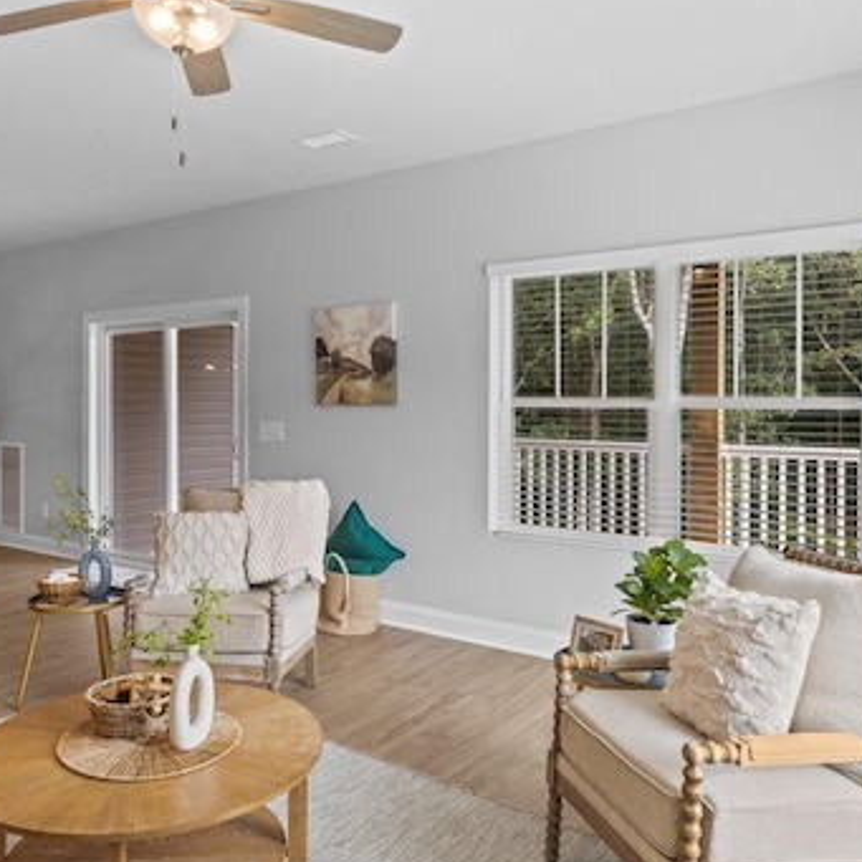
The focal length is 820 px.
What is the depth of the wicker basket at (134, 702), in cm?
214.1
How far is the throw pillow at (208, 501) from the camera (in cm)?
414.6
